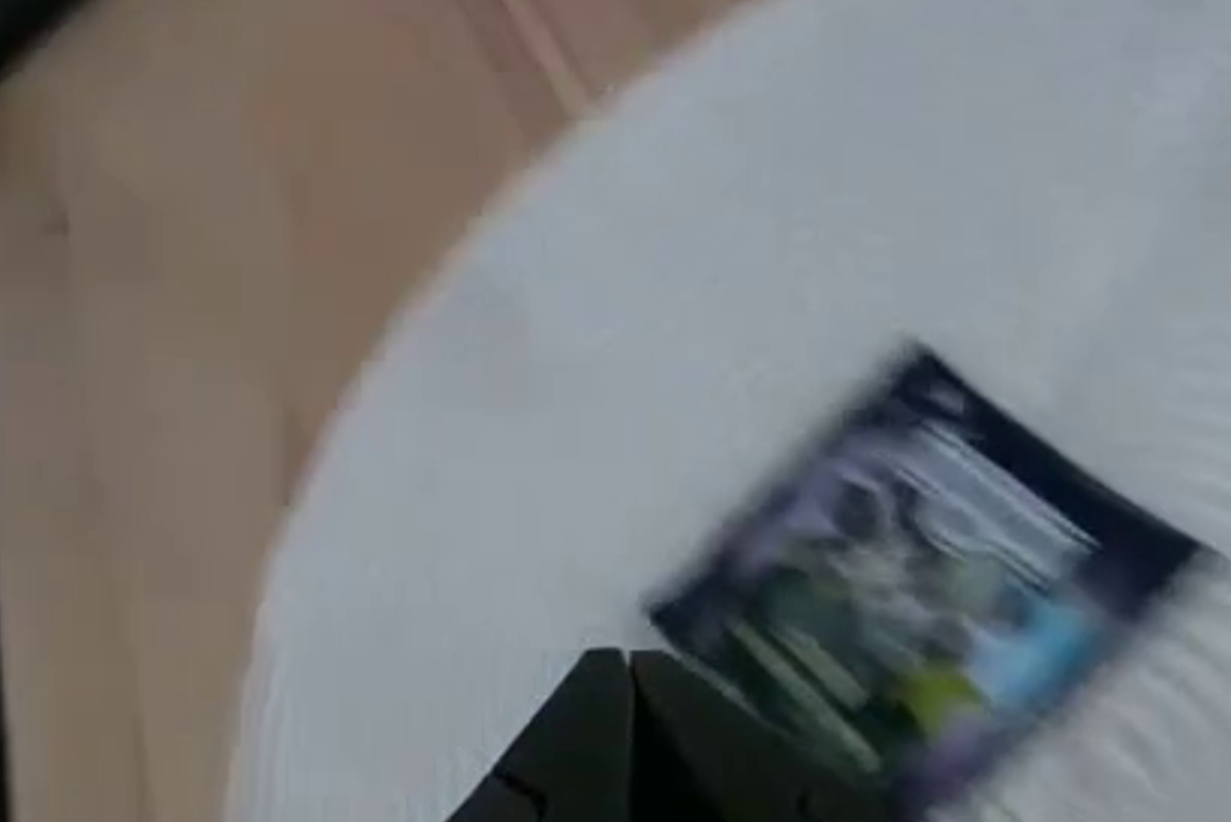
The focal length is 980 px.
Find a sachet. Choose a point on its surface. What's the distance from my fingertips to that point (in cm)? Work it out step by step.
Where the fingertips would meet: at (643, 685), depth ≈ 10.9 cm
Sachet: at (937, 591), depth ≈ 17.1 cm
Forward = object depth - fingertip depth = 17.1 - 10.9 = 6.2 cm
Right of the fingertips ≈ 5.8 cm
Down from the fingertips ≈ -0.6 cm
Straight-line distance = √(forward² + right² + down²) = √(6.2² + 5.8² + (-0.6)²) = 8.5 cm
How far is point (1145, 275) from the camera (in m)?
0.171
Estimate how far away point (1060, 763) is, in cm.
15.5
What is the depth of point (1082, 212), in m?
0.180
